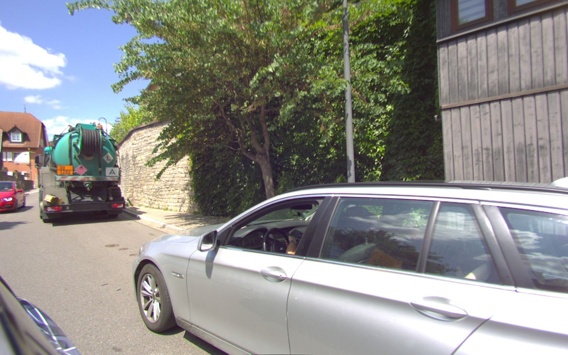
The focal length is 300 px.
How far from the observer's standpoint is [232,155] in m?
9.60

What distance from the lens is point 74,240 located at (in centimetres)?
751

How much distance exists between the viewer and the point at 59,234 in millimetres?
8251

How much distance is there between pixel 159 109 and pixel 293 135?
3.95 metres

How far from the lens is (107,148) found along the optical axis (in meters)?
9.89

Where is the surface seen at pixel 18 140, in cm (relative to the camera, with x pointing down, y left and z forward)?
(-514, 3835, 4336)

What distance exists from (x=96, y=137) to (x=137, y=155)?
6.46 m

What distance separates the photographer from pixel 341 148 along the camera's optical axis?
8028mm

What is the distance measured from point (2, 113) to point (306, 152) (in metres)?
58.5

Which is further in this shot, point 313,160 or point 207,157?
point 207,157

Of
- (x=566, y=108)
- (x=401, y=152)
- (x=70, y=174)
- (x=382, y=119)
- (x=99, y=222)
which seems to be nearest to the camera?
(x=566, y=108)

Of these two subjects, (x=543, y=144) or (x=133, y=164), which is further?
(x=133, y=164)

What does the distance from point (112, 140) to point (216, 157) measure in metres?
3.54

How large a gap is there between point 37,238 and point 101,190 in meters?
2.74

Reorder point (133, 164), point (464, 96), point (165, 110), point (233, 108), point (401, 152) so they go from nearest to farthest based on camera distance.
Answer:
point (464, 96) → point (233, 108) → point (401, 152) → point (165, 110) → point (133, 164)

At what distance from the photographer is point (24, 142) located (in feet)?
142

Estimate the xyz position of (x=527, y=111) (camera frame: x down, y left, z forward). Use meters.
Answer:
(-0.86, -3.36, 3.99)

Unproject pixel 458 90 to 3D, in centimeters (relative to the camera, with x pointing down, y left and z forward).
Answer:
(-132, -282, 466)

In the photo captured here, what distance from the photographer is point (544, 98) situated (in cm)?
390

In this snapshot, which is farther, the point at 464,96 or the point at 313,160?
the point at 313,160

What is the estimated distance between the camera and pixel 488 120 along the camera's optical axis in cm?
430

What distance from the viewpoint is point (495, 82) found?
4.35 m

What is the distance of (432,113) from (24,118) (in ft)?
197
